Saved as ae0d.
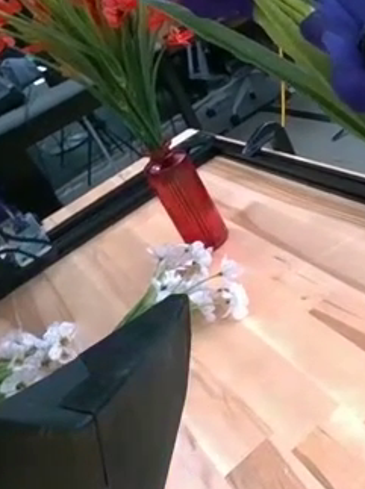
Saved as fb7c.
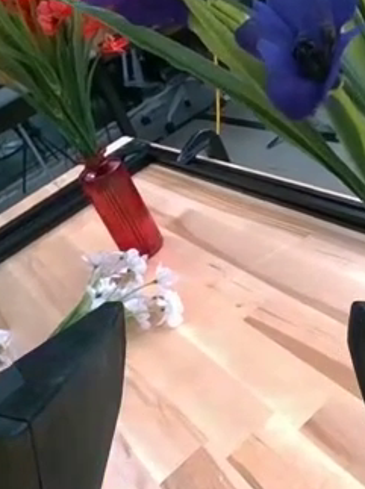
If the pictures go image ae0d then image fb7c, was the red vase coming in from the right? Yes
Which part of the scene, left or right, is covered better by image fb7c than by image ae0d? Right
